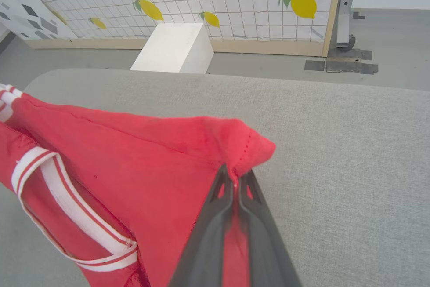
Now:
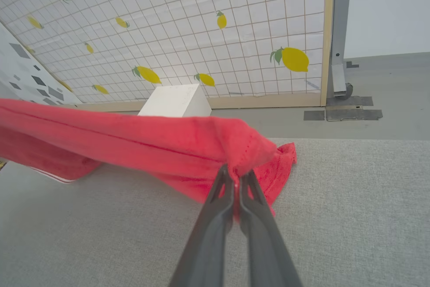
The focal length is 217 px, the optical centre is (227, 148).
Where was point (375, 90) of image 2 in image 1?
[376, 44]
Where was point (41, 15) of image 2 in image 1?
out of view
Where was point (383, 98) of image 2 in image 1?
[382, 53]
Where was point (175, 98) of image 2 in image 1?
[179, 37]
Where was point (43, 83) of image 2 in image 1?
[35, 13]
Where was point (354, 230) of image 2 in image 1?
[335, 149]
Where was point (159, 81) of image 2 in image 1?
[161, 17]
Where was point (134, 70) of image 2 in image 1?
[135, 3]
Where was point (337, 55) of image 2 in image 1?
[345, 3]
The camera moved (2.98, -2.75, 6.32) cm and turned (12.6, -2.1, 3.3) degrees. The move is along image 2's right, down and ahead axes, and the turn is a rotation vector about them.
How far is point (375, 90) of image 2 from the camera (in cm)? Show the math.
In image 1: (376, 44)
Lens distortion: small
Corrected for the turn = (376, 44) rotated by (-12.6, 2.1, -3.3) degrees = (371, 88)
Parallax in x = 371 - 375 = -4 px, too small to triangulate
Depth ≈ 77.7 cm
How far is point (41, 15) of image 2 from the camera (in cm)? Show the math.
In image 1: out of view, so can't triangulate
Depth ≈ 79.1 cm
